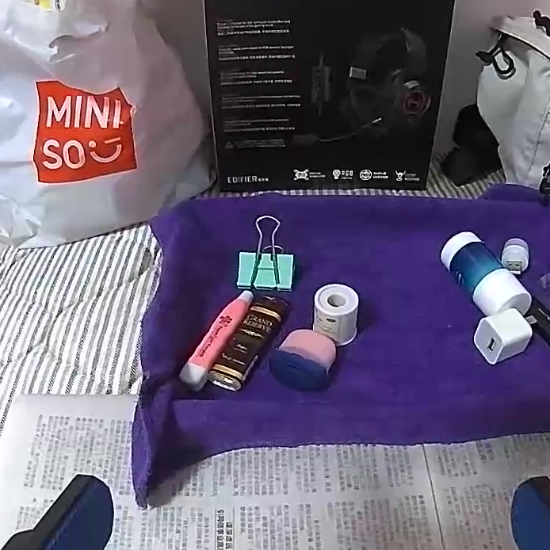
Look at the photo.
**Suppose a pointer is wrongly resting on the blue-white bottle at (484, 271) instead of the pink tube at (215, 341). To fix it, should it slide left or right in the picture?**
left

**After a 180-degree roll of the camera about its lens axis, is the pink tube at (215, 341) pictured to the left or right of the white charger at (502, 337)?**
right

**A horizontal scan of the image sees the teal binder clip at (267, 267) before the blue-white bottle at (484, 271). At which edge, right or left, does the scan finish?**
right

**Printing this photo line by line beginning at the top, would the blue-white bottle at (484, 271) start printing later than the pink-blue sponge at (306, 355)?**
no

